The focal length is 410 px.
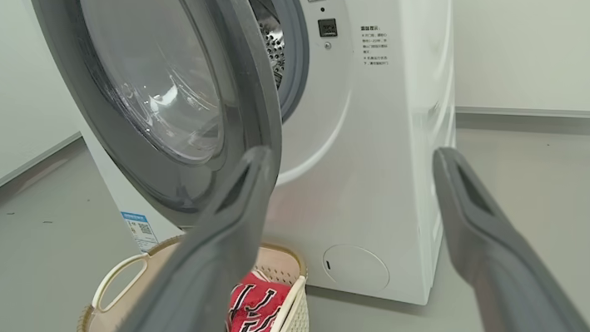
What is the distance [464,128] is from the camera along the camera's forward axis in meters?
1.036

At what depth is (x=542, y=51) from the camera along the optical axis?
784mm

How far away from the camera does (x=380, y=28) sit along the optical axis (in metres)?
0.403

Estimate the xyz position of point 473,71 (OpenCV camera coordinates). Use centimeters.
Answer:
(40.1, -21.3, 88.0)

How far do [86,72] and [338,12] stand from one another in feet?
1.226

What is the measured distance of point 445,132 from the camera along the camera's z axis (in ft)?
2.291

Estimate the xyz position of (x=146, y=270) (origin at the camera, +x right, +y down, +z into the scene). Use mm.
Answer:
(-219, 155, 626)

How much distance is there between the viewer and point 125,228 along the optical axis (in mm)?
987

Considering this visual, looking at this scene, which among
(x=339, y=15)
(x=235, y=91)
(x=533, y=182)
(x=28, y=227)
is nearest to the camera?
(x=235, y=91)

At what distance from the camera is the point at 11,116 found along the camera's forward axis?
1200 millimetres

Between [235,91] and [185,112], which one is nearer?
[235,91]

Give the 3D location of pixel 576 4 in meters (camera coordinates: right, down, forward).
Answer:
(0.535, -0.309, 0.710)

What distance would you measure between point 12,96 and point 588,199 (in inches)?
56.87

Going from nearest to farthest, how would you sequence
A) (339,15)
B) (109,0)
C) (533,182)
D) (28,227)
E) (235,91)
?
(235,91)
(339,15)
(109,0)
(533,182)
(28,227)

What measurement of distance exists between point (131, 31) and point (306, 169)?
11.91 inches

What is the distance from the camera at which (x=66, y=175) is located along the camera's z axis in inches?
54.31

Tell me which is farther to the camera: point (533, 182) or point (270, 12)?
point (533, 182)

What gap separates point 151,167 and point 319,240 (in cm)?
26.6

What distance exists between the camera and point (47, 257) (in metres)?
0.952

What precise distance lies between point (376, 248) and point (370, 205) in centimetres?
7.3

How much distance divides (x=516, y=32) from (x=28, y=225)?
50.20 inches

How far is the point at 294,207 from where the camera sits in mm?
578
